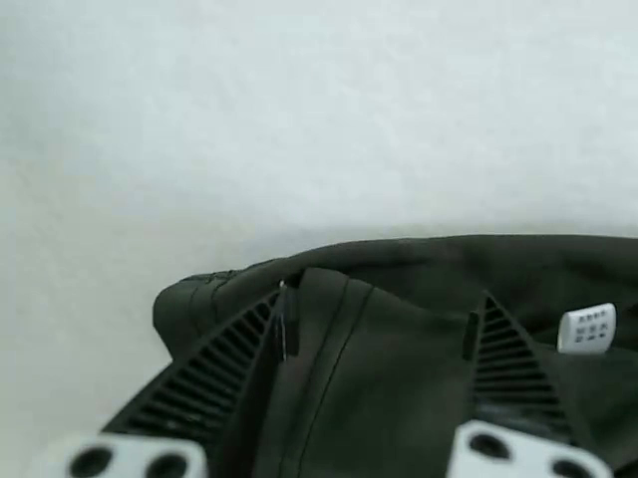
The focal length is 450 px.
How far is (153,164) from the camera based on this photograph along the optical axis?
14.6 cm

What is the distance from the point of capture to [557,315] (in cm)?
14.5

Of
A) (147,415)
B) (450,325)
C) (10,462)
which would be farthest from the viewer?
(10,462)

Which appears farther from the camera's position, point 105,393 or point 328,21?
point 105,393

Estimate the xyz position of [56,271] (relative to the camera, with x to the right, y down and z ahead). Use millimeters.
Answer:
(-91, 11, 158)

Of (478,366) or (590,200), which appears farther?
(590,200)

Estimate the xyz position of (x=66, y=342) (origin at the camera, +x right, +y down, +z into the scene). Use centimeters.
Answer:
(-9.2, 3.7, 16.5)

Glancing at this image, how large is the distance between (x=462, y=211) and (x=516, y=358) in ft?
0.188

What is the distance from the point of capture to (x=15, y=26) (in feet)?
0.454

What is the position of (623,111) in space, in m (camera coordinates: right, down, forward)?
(0.089, -0.038, 0.132)

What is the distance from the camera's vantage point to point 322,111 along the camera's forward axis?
0.452 feet

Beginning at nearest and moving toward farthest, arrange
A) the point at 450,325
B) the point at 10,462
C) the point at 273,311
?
the point at 273,311 < the point at 450,325 < the point at 10,462

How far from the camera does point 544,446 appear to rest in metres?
0.074

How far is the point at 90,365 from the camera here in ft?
0.547

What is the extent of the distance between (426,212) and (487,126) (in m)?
0.031

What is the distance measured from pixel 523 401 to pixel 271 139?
9.9cm

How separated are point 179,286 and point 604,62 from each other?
147mm

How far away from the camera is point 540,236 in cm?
14.1

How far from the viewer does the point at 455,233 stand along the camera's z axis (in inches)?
5.66

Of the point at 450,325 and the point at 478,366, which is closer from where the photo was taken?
the point at 478,366

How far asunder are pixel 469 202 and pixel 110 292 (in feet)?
0.410

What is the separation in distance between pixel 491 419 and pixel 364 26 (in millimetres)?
108

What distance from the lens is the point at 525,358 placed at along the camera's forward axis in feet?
0.316
